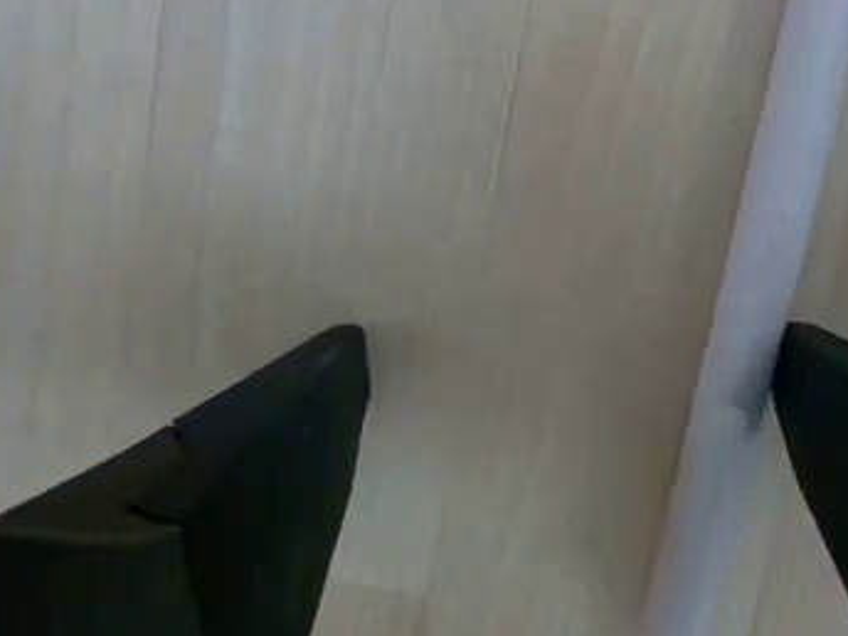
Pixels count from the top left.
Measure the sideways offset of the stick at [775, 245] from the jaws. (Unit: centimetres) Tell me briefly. Around 2.8 centimetres to the right.
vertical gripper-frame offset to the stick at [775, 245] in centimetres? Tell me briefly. 1.7 centimetres up in the tool frame.
